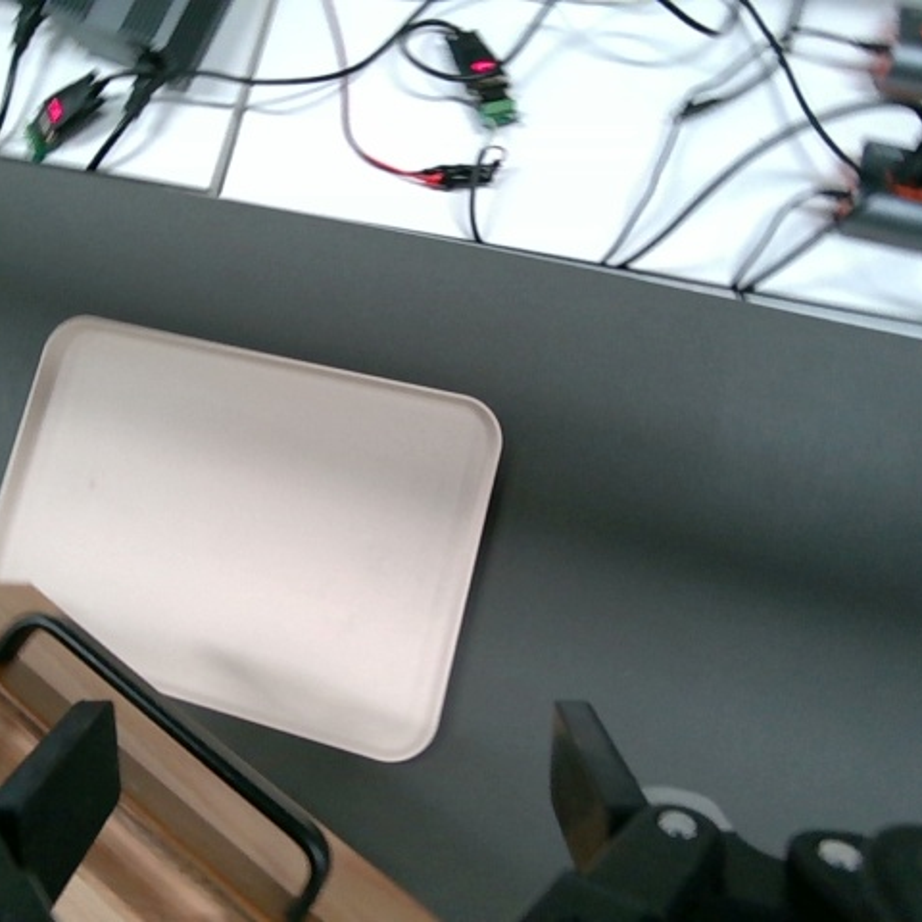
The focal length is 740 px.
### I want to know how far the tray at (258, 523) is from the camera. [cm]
57.6 centimeters

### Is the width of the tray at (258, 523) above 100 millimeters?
yes

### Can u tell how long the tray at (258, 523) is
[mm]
388 millimeters

